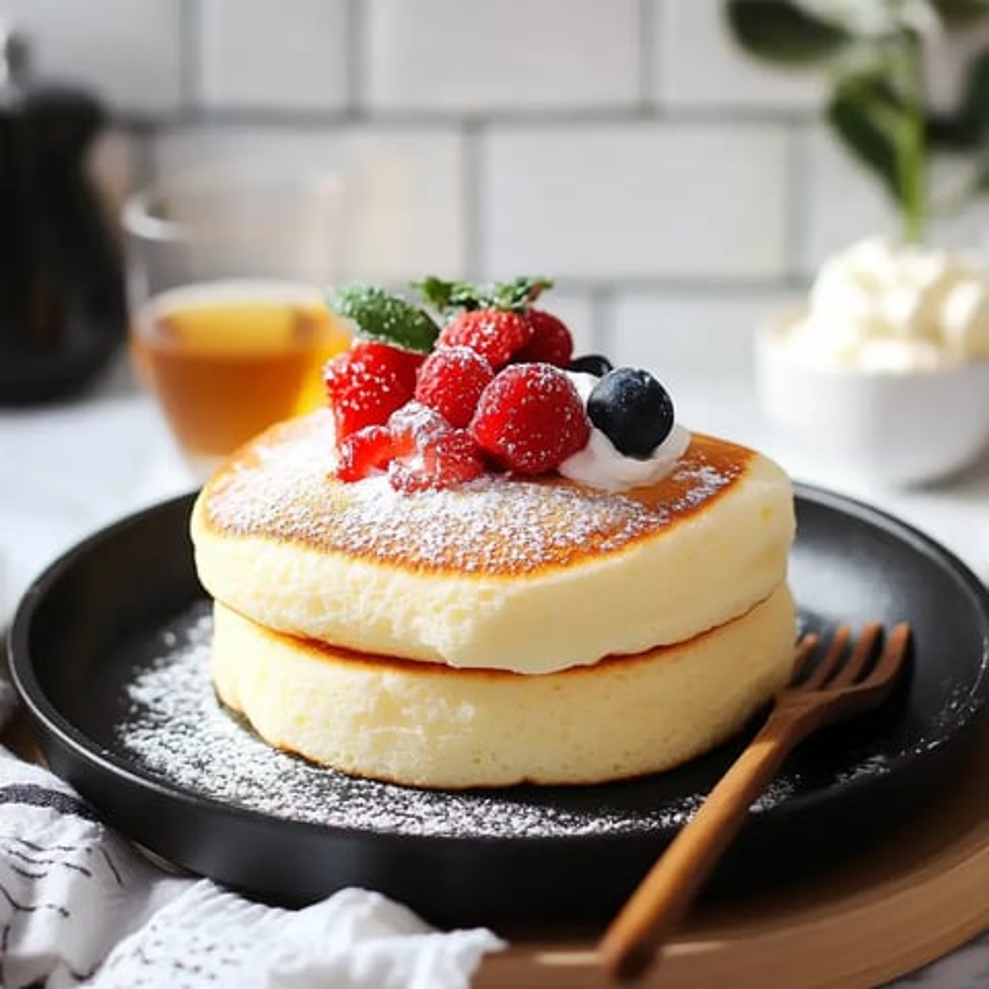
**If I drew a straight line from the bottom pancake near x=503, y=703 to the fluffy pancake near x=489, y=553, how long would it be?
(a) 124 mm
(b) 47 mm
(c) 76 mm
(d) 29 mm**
(d)

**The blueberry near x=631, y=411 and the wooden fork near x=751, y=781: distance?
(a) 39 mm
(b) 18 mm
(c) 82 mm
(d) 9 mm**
(c)

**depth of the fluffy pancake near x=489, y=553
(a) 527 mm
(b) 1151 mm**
(a)

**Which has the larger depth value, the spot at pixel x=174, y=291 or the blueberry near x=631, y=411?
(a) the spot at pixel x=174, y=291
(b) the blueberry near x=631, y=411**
(a)

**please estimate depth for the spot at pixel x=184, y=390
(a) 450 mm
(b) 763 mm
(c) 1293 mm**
(b)

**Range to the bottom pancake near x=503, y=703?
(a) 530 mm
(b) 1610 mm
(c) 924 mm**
(a)

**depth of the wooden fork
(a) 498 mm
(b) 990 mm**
(a)

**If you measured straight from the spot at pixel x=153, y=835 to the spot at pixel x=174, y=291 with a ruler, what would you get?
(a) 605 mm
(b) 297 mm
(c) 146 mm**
(b)

